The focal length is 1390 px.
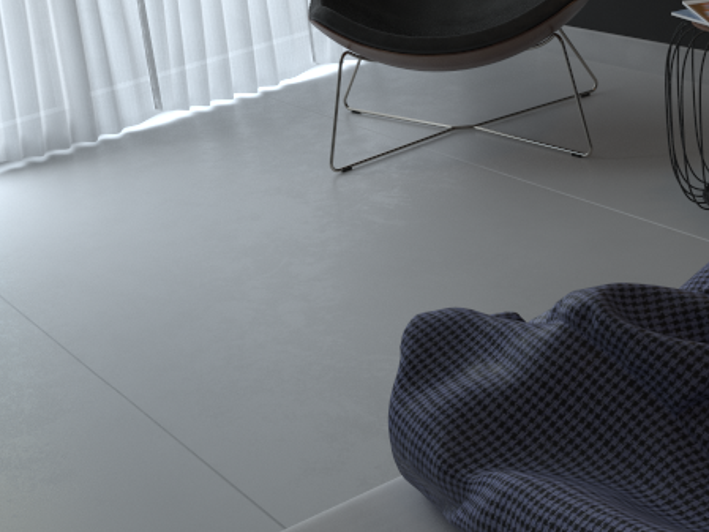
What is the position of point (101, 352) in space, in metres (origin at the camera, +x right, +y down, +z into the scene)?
(-0.54, 0.19, 2.97)

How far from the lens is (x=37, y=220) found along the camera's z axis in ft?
12.3

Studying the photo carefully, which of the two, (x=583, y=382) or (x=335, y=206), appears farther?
(x=335, y=206)

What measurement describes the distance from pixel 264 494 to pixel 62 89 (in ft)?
7.16

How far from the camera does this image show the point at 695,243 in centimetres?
317

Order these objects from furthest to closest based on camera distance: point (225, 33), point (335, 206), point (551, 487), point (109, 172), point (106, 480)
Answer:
point (225, 33), point (109, 172), point (335, 206), point (106, 480), point (551, 487)

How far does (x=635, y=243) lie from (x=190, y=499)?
1.28 metres

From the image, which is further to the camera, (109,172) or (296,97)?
(296,97)

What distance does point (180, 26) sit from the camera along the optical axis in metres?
4.40

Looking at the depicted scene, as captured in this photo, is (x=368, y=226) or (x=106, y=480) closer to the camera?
(x=106, y=480)

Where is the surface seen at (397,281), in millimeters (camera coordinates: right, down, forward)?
(92, 33, 3146)

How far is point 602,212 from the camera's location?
3.39 metres

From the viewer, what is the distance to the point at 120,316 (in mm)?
3124

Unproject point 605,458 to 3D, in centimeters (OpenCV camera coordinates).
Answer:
(23, 18, 139)

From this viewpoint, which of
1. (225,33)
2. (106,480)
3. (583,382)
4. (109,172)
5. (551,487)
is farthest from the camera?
(225,33)

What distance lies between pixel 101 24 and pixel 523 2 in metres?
1.29

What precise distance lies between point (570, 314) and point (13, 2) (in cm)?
299

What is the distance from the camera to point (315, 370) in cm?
280

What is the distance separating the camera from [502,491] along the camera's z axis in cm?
133

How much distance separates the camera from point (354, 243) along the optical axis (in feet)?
11.1

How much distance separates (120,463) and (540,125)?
1906 mm

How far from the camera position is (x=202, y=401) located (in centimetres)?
273

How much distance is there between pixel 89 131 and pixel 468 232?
1483mm
